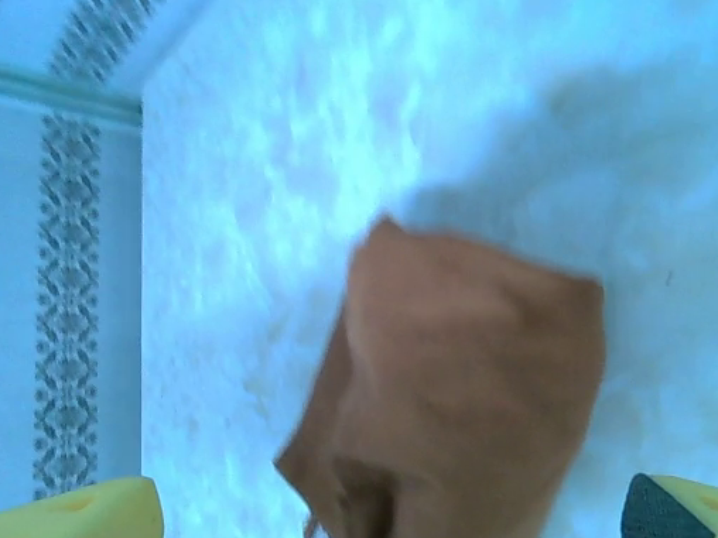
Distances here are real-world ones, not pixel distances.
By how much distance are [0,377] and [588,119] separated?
0.712m

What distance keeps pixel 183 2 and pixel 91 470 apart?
0.577 metres

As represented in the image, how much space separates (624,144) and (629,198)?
2.4 cm

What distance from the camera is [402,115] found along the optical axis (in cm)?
35.4

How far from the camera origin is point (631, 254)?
0.757 feet

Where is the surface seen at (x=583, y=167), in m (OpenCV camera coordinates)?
(0.103, -0.047, 0.252)

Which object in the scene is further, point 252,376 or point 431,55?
point 252,376

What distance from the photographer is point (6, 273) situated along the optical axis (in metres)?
0.705

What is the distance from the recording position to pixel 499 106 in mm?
293

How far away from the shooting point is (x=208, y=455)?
21.38 inches

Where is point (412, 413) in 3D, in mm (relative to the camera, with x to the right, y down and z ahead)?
(20, 53, 202)

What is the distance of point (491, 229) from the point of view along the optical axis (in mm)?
292

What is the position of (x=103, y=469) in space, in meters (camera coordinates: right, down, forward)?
(-0.331, 0.261, 0.728)

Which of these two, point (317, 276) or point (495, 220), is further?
point (317, 276)

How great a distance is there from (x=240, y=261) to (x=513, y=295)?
357 mm

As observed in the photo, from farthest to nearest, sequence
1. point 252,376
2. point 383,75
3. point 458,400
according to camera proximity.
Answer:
1. point 252,376
2. point 383,75
3. point 458,400

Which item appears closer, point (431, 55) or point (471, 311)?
point (471, 311)

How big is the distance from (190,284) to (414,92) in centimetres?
35.8

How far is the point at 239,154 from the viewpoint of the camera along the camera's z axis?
53.1 cm

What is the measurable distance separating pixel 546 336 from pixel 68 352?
0.699 meters

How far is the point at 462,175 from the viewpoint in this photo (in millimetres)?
310

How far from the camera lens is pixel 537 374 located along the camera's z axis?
19.4 cm

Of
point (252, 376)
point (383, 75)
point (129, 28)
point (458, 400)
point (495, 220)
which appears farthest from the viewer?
point (129, 28)
